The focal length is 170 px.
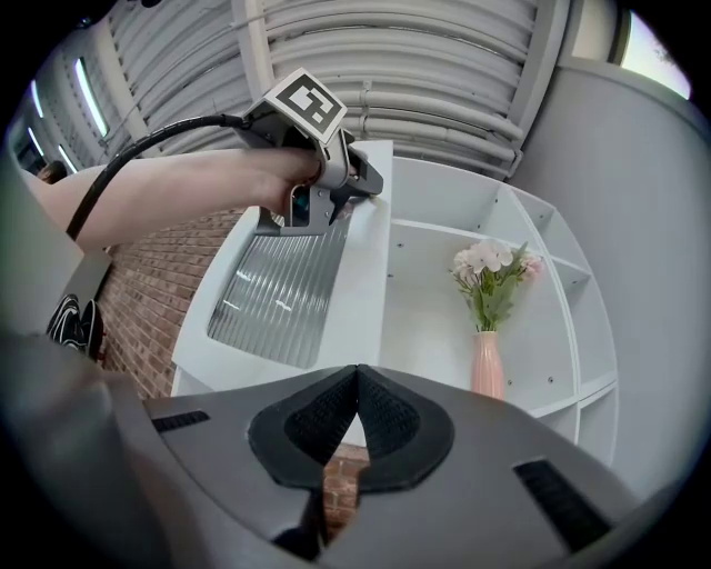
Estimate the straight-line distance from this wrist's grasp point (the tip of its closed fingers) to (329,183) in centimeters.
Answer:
15.7

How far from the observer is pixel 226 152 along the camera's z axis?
0.346ft

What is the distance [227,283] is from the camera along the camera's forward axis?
0.228m

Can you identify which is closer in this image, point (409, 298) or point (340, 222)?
point (340, 222)

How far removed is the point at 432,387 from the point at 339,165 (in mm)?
186

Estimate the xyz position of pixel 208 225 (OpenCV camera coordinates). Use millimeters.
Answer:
(-893, -344, 785)

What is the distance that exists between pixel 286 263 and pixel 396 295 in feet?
0.967

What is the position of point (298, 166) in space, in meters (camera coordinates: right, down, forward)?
(-0.056, -0.111, 0.137)

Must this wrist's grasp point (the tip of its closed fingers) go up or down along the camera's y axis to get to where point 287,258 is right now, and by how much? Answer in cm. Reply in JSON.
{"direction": "up", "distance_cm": 9.0}

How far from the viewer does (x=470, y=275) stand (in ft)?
0.858

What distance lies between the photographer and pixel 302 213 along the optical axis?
158 mm

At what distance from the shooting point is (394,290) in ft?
1.453

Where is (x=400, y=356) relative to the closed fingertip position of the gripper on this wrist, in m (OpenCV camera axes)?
(0.111, 0.123, 0.266)

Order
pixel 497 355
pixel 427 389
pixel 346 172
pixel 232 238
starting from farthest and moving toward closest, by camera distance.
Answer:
pixel 232 238
pixel 497 355
pixel 346 172
pixel 427 389

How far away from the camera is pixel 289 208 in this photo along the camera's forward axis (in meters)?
0.148

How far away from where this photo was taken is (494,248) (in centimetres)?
21.4

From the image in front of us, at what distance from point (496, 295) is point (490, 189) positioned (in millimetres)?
481

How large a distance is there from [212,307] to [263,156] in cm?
22.2

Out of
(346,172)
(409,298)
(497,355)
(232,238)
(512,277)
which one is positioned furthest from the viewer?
(409,298)

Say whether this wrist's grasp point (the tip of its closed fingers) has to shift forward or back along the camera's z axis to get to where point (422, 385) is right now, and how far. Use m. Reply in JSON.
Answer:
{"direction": "back", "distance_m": 0.027}

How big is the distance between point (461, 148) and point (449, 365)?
130.1cm

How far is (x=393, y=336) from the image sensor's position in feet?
1.298

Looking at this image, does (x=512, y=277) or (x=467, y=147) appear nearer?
(x=512, y=277)

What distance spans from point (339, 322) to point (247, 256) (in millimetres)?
199

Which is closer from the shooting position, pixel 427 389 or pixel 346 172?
pixel 427 389

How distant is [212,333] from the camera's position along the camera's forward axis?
0.191 m

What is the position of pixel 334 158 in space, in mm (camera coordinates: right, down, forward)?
(-20, -114, 133)
